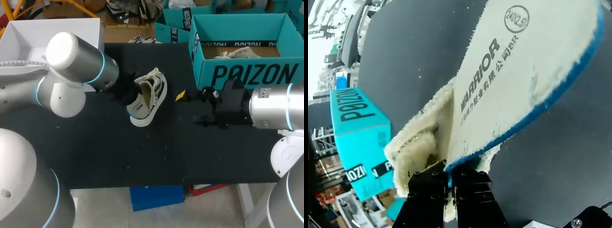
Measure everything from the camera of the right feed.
Measured from the camera, is pixel x=386, y=111 farther than pixel x=363, y=125? Answer: yep
Which is farther away in this picture, pixel x=440, y=175 or pixel x=521, y=211? Answer: pixel x=521, y=211
what's the real distance pixel x=440, y=175 to pixel x=521, y=211 Answer: approx. 0.176 m
Estimate the real-world distance between pixel x=363, y=125 and pixel x=374, y=188. Answer: approx. 0.237 m
Could you estimate how far pixel x=456, y=55 is from the camera? Answer: approx. 0.167 m
